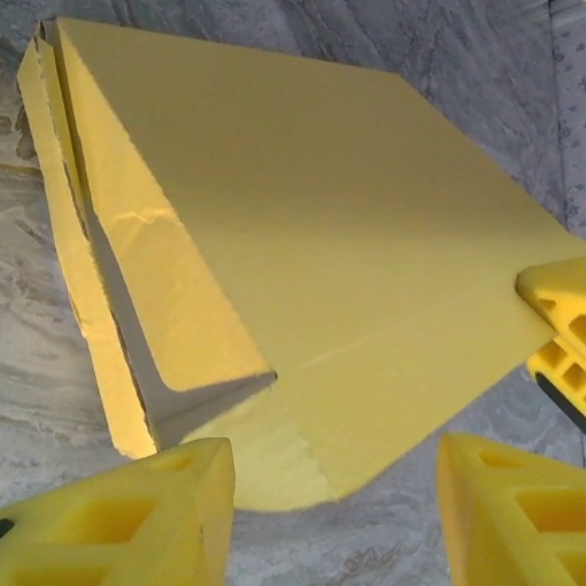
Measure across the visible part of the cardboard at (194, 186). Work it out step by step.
Physical span: about 16.2 cm
Endpoints: (33, 42), (451, 415)
Span in pixels = sqrt((451 - 33)^2 + (415 - 42)^2) = 560 px
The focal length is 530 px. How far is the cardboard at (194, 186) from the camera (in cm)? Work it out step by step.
Distance from the camera = focal length * physical span / span in pixels = 530 * 16.2 / 560 = 15.3 cm
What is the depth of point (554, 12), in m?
0.769
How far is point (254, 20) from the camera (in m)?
0.268
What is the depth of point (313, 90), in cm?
22.2
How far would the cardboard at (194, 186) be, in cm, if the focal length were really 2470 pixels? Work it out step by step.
Distance from the camera = focal length * physical span / span in pixels = 2470 * 16.2 / 560 = 71.5 cm
